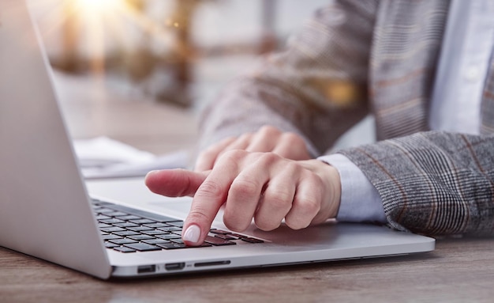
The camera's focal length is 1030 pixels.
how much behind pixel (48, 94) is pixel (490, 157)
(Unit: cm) Around 24.6 centimetres.
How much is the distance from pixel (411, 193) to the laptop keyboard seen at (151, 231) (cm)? Around 21.6 centimetres.
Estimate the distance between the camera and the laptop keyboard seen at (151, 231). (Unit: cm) Around 78.6 centimetres.
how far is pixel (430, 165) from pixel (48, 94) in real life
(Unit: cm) Around 36.2 centimetres.
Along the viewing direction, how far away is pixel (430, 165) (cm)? Around 87.7 centimetres.
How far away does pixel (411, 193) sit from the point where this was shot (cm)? Around 84.1 centimetres.
